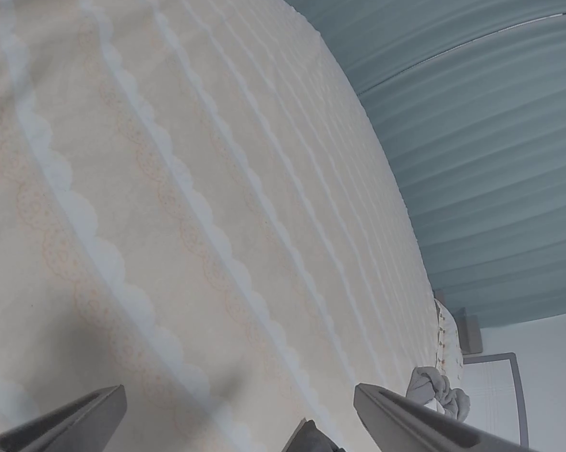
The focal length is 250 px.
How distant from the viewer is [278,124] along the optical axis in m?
0.317

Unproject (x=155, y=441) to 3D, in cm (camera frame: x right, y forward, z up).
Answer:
(-6.4, 8.9, -11.3)

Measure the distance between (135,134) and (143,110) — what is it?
0.082 ft

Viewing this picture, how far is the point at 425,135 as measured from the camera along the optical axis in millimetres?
1322

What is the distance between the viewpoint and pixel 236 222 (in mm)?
198

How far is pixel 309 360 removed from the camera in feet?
0.713

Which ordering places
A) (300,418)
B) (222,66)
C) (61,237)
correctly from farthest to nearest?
(222,66) → (300,418) → (61,237)

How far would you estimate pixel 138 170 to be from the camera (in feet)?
0.463

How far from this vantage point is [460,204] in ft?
4.411

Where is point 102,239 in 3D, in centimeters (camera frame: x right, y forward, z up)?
(-9.4, 10.9, -0.4)

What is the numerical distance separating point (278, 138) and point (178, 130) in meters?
0.147

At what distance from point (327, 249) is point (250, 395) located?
199 millimetres

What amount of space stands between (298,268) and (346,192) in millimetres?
243

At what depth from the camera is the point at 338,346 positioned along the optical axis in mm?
269

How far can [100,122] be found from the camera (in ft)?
0.420

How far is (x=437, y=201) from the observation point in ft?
4.611

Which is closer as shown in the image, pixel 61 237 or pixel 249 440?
pixel 61 237

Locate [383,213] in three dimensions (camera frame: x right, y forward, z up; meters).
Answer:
(0.271, 0.668, 0.039)

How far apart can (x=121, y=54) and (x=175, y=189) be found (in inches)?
4.93

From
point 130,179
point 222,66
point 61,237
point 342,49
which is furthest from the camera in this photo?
point 342,49

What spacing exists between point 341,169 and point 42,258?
1.491 feet

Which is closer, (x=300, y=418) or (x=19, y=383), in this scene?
(x=19, y=383)

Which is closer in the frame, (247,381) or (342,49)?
(247,381)
